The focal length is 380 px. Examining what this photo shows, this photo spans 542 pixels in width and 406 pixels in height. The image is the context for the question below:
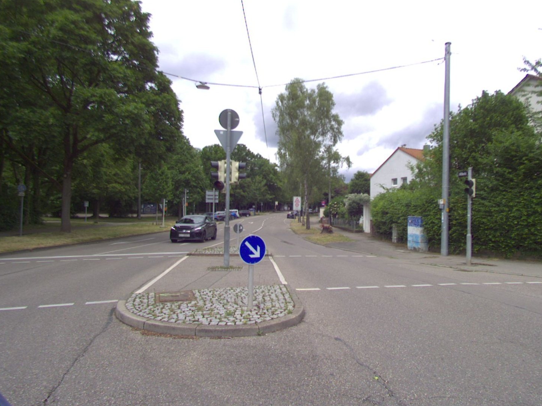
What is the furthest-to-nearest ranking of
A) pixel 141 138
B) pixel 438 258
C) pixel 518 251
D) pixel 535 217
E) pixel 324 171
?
pixel 324 171
pixel 141 138
pixel 438 258
pixel 518 251
pixel 535 217

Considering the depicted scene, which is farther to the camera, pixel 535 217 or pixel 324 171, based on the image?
pixel 324 171

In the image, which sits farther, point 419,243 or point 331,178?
point 331,178

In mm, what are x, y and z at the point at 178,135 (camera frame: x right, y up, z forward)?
(-5680, 4092, 23689)

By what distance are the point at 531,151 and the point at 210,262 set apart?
12555mm

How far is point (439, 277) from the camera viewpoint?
34.2 feet

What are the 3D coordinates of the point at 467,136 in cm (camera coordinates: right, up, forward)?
(869, 287, 1623)

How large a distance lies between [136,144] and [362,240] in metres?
15.6

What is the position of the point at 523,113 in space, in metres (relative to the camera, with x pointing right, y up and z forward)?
(10.19, 3.51, 14.73)

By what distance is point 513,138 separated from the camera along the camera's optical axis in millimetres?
14286

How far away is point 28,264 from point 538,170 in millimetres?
18495

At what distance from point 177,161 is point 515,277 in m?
44.8

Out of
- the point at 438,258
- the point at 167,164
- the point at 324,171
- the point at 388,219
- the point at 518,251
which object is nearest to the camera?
the point at 518,251

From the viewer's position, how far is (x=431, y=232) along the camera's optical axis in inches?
681

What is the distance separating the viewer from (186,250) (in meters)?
18.3

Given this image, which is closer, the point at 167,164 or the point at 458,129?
the point at 458,129

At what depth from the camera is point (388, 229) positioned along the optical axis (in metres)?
22.0

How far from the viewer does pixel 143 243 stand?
900 inches

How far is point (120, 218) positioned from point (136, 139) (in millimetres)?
38605

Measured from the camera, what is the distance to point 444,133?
16.1 meters

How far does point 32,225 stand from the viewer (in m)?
31.1

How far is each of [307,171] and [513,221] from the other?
21.5 meters

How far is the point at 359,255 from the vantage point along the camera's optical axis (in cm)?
1701
